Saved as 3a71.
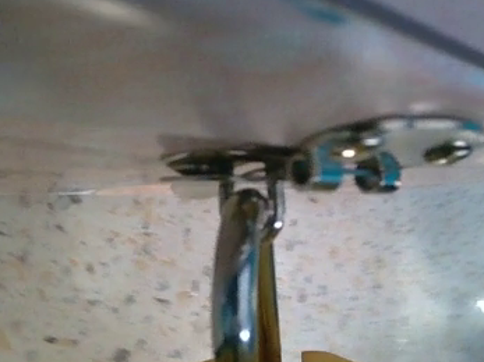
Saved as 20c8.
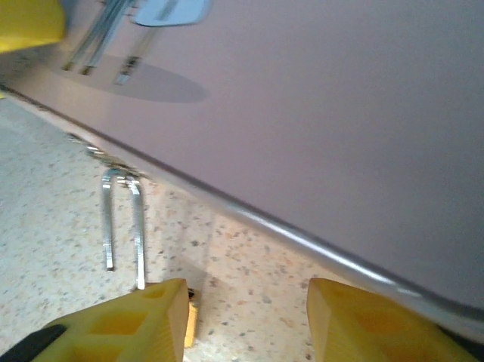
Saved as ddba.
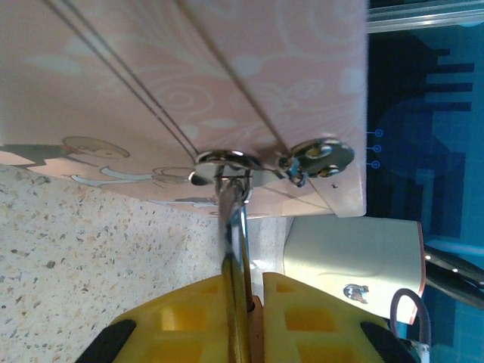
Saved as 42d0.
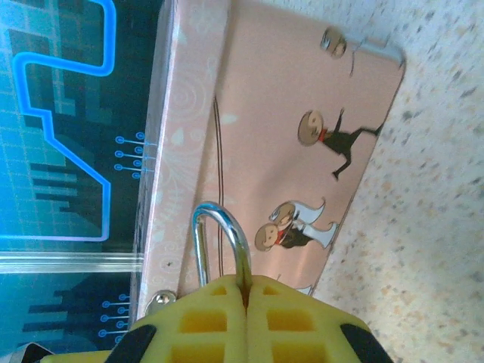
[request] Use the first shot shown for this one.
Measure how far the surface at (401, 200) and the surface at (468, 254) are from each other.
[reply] Straight-line distance, the surface at (401, 200) to the surface at (468, 254): 2.4 inches.
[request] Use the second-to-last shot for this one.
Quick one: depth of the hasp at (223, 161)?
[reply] As far as I can tell, the hasp at (223, 161) is 2.7 inches from the camera.
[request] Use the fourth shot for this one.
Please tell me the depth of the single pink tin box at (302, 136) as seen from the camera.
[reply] The distance from the camera to the single pink tin box at (302, 136) is 4.2 inches.
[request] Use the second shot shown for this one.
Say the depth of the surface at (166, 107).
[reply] The surface at (166, 107) sits 3.2 inches from the camera.
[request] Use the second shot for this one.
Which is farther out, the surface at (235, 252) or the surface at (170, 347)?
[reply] Of the surface at (235, 252) and the surface at (170, 347), the more distant from the viewpoint is the surface at (235, 252).
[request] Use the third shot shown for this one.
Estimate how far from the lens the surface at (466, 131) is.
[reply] The image puts the surface at (466, 131) at a depth of 23.7 inches.
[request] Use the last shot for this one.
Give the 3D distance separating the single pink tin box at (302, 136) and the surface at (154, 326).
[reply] The Euclidean distance from the single pink tin box at (302, 136) to the surface at (154, 326) measures 3.0 inches.
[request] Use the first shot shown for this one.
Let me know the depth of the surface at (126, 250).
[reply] The surface at (126, 250) lies at roughly 4.9 inches from the camera.
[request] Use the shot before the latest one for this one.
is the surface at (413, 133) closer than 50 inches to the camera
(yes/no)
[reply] yes
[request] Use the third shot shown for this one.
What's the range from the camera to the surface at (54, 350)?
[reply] The range from the camera to the surface at (54, 350) is 5.1 inches.
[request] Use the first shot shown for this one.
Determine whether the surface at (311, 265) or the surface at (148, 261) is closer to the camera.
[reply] Measured from the camera, the closer of the surface at (311, 265) and the surface at (148, 261) is the surface at (148, 261).
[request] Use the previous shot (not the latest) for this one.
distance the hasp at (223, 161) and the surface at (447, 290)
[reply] The direct distance between the hasp at (223, 161) and the surface at (447, 290) works out to 22.0 inches.
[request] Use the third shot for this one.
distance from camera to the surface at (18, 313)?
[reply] Along the camera's viewing axis, the surface at (18, 313) is 4.5 inches out.
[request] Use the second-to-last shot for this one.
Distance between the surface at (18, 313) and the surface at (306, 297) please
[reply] A string stretched from the surface at (18, 313) to the surface at (306, 297) would measure 4.5 inches.
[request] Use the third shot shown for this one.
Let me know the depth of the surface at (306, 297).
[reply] The camera is separated from the surface at (306, 297) by 2.9 inches.
